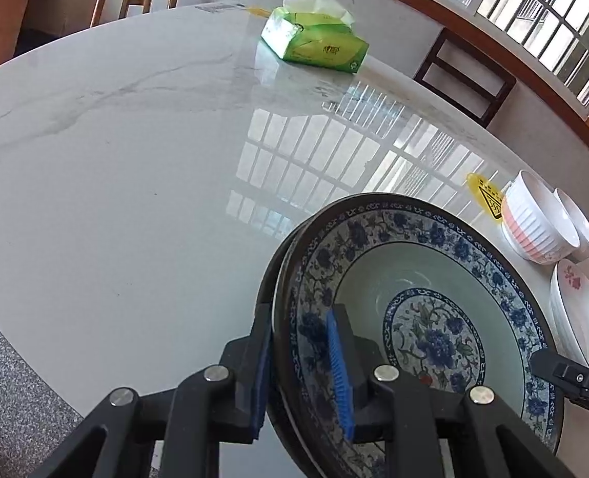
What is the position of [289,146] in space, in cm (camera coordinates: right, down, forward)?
(-0.4, -7.8, 25.7)

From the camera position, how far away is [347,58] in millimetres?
406

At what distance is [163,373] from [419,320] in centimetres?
14.0

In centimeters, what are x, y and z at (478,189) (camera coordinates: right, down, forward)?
(23.5, -6.1, 35.0)

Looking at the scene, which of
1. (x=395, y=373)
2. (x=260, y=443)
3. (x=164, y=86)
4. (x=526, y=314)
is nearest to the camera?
(x=395, y=373)

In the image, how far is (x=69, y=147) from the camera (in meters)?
0.178

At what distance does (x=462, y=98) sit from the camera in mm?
989

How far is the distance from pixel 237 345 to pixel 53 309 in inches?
4.06

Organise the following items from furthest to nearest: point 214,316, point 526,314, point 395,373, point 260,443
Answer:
1. point 526,314
2. point 214,316
3. point 260,443
4. point 395,373

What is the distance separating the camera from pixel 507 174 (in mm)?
444

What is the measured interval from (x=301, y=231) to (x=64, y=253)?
12.9 cm

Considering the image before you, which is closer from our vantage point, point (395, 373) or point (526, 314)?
point (395, 373)

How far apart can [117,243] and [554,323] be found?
0.386 m

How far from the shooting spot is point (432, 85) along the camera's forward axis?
1.000 metres

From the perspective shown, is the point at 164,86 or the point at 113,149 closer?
the point at 113,149

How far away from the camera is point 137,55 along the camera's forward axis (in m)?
0.284

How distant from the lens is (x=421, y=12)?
32.66 inches

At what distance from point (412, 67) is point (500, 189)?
0.833m

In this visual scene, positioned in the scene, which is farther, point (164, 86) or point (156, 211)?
point (164, 86)

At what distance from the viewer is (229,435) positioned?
68 millimetres

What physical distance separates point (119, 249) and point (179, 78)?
210 millimetres

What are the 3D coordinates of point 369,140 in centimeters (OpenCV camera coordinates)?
(7.9, -10.3, 31.4)

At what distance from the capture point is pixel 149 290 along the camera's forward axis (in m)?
0.146
